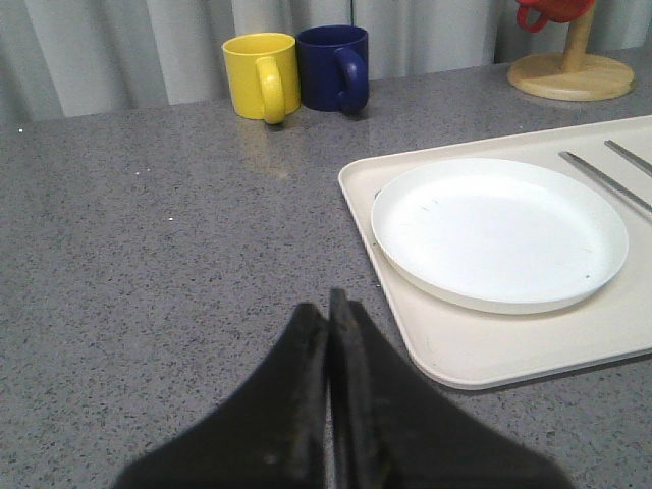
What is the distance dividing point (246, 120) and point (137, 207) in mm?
199

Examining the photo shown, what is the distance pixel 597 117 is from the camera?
55.4cm

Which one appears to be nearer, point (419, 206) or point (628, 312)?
point (628, 312)

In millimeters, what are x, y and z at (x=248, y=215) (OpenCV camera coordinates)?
(-70, -6, 445)

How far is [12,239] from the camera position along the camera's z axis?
43.9 centimetres

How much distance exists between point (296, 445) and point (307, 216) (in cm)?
37.5

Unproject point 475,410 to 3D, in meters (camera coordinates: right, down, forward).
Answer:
(0.081, 0.103, 0.275)

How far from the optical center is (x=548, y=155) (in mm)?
491

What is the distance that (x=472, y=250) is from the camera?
1.247 ft

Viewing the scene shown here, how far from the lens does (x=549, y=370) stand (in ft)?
0.930

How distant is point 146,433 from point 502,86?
1.871 feet

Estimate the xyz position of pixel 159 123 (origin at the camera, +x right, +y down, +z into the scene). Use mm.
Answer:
(-208, -122, 624)

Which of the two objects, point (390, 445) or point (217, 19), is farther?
point (217, 19)

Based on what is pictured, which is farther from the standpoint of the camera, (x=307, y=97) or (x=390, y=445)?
(x=307, y=97)

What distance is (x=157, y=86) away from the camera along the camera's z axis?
0.682 m

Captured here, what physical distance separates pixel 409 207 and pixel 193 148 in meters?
0.267

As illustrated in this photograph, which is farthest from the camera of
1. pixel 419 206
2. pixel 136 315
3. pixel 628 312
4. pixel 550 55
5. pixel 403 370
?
pixel 550 55

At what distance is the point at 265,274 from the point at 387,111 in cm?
31.3

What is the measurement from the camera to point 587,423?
0.265 metres

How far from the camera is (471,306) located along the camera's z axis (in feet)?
1.084

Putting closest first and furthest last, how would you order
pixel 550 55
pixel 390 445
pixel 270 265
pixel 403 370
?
pixel 390 445 < pixel 403 370 < pixel 270 265 < pixel 550 55

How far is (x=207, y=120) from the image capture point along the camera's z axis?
0.623m

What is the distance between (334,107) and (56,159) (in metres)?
0.324
